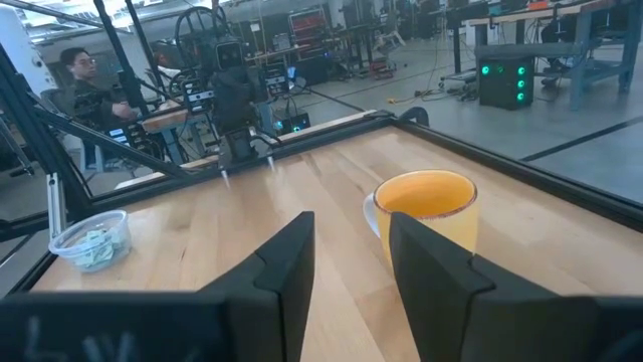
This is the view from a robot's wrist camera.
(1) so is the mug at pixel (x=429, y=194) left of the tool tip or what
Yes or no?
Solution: no
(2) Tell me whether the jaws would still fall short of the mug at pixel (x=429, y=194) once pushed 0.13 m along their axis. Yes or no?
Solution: yes
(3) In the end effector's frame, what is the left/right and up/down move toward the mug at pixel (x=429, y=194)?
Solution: 0.092 m right, 0.067 m down
